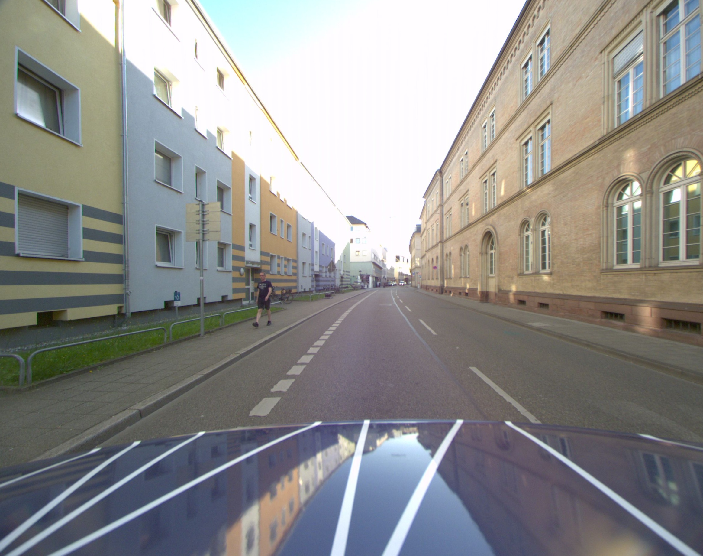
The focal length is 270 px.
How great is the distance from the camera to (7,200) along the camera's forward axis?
18.9ft

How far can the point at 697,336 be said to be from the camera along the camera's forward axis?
5749 mm

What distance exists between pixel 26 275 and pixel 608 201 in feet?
49.1

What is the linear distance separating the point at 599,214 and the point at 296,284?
20.3 m

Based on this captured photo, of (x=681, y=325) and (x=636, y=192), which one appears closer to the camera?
(x=681, y=325)

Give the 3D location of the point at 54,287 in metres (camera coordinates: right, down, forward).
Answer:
(-6.56, 0.21, 6.52)

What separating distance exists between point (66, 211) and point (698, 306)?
14.7 meters

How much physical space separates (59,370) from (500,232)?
59.5 ft

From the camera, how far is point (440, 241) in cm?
3051

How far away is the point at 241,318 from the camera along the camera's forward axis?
416 inches

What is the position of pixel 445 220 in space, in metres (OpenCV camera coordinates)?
(10.48, -6.28, 29.78)

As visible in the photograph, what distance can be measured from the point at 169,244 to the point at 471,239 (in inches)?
763

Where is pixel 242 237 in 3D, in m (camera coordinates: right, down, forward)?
(-5.68, -2.12, 14.93)

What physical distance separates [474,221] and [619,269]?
13.0 metres

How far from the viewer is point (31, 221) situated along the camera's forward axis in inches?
251

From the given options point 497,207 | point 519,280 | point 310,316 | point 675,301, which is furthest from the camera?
point 497,207

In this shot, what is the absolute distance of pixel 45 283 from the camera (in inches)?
251

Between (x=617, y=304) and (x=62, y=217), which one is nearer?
(x=62, y=217)

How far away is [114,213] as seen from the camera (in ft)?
26.3

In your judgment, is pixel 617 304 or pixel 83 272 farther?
pixel 617 304

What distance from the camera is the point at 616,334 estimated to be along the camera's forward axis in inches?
294

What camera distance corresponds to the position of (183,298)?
1062 centimetres

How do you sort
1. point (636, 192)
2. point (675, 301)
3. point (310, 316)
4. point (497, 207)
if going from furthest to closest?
point (497, 207), point (310, 316), point (636, 192), point (675, 301)
